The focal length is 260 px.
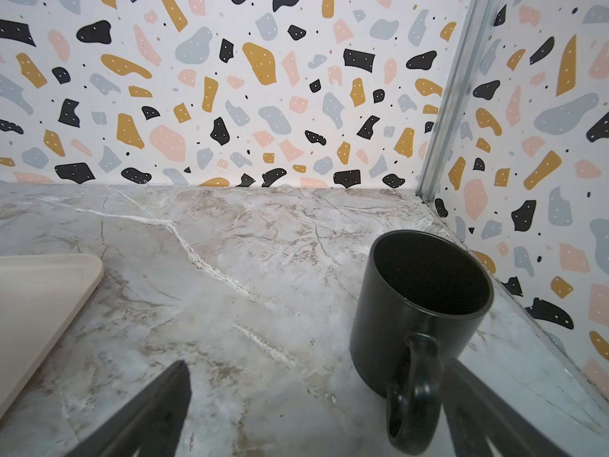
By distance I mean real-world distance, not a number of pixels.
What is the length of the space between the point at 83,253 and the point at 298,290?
255mm

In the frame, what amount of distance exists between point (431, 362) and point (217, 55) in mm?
458

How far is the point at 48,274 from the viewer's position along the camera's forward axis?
279 millimetres

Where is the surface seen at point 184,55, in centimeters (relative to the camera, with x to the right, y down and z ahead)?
(-18.2, -24.6, 39.7)

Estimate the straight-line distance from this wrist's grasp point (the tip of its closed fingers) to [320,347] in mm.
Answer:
140

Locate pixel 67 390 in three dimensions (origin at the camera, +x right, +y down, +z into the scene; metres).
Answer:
(-0.171, 0.110, 0.195)

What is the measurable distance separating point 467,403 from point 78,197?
0.53 m

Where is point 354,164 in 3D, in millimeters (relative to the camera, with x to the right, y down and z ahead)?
(99, -117, 495)

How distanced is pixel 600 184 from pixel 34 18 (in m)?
0.73

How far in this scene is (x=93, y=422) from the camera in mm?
179

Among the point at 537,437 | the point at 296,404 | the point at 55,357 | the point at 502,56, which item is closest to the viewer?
the point at 537,437

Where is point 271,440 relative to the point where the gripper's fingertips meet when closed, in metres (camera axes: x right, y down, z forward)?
(-0.027, 0.082, 0.078)

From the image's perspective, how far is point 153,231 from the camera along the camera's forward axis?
35.0cm

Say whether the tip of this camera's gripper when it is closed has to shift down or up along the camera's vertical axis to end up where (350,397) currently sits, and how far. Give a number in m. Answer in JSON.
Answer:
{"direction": "down", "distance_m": 0.070}

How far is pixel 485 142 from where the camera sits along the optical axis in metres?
0.39

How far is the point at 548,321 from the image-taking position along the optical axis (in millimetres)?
301

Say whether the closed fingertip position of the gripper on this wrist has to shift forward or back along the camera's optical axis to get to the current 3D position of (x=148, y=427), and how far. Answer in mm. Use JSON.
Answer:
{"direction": "back", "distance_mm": 21}

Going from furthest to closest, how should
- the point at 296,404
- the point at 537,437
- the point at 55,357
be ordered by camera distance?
the point at 55,357, the point at 296,404, the point at 537,437

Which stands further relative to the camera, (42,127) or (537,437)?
(42,127)

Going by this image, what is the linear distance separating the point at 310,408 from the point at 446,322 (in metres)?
0.12

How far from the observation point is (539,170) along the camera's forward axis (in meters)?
0.31

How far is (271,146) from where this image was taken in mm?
469

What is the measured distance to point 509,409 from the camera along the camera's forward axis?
0.07 meters

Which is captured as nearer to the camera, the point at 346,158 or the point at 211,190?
the point at 211,190

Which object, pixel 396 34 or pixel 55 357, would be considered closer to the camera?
pixel 55 357

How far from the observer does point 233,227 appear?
365 mm

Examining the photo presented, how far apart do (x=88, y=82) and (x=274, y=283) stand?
420 mm
